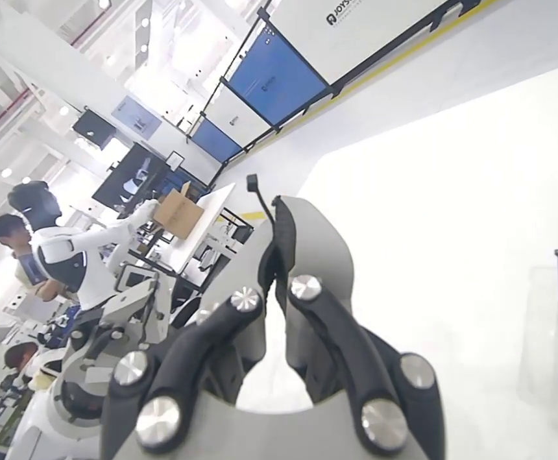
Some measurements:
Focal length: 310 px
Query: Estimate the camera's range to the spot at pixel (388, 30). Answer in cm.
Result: 225.5cm
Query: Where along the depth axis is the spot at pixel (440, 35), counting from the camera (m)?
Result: 1.935m
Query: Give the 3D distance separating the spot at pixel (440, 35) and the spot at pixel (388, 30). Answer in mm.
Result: 466mm
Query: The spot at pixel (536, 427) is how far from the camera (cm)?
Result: 19.4cm
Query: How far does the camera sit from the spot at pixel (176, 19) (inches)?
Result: 223.2in
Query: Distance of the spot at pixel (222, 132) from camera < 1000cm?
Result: yes
